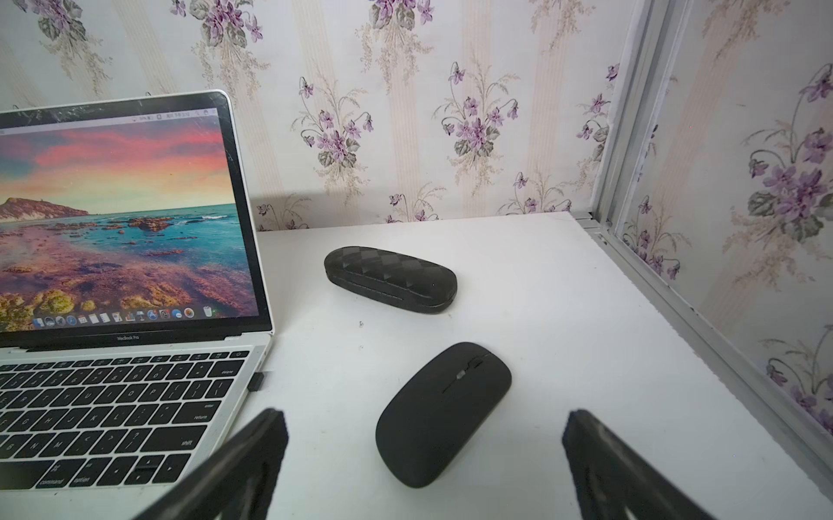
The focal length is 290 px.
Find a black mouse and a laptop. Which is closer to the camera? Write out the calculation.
Black mouse: pixel (432, 417), depth ≈ 19.6 cm
Laptop: pixel (137, 320), depth ≈ 29.1 cm
Compare the depths: 19.6 < 29.1
Closer: black mouse
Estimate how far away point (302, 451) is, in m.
0.207
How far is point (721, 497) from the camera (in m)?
0.170
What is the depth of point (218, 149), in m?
0.250
